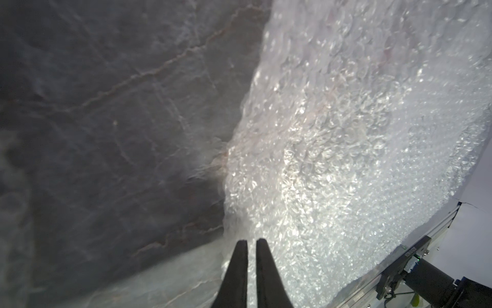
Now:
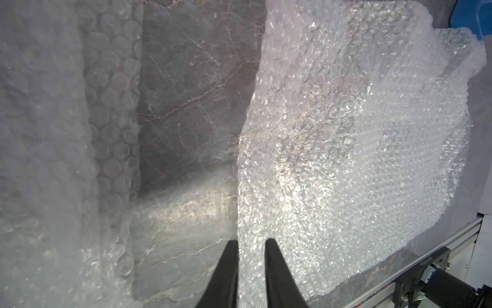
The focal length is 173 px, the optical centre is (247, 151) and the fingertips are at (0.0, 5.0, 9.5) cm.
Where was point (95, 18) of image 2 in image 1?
out of view
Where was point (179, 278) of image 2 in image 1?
out of view
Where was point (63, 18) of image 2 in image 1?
out of view
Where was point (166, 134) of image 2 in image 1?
[88, 142]
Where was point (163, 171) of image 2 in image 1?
[92, 207]
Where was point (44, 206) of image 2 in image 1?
out of view
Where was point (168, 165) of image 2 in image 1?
[101, 196]
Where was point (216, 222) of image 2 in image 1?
[193, 262]
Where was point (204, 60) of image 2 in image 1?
out of view
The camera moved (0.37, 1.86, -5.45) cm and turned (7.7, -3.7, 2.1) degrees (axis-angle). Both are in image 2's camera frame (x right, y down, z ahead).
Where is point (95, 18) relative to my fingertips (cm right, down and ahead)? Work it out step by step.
Match in image 1: out of view, so can't triangulate
Depth by eye: about 9.4 cm
Right of the camera: about -8.3 cm
Down from the camera: about -6.8 cm
Offset = (right, down, depth) - fingertips = (-8.3, -6.8, 9.4) - (0.0, 5.0, 9.5) = (-8.3, -11.8, -0.1) cm
Would the fingertips close on that exact spot? no
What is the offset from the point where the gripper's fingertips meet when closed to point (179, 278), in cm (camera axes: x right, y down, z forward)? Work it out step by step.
Match in image 1: out of view, so can't triangulate
Depth by eye: about 14.2 cm
Right of the camera: about -5.6 cm
Down from the camera: about 9.8 cm
Offset = (right, down, depth) - fingertips = (-5.6, 9.8, 14.2) - (0.0, 5.0, 9.5) = (-5.6, 4.8, 4.7) cm
Would the fingertips close on that exact spot? no
